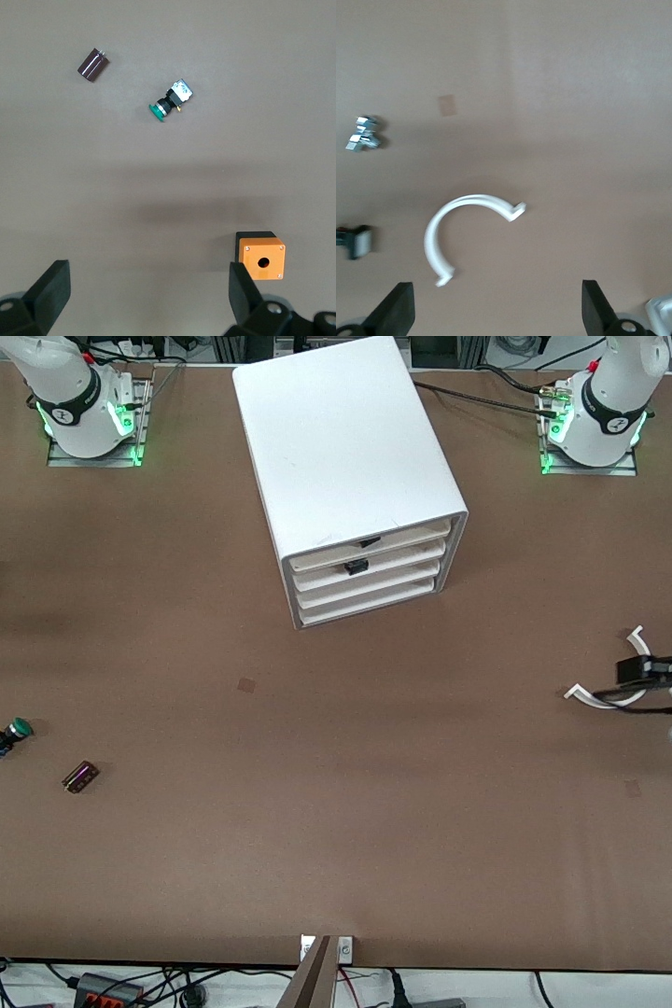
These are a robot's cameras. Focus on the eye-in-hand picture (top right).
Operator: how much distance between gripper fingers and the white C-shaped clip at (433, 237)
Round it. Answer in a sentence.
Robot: It's 13 in.
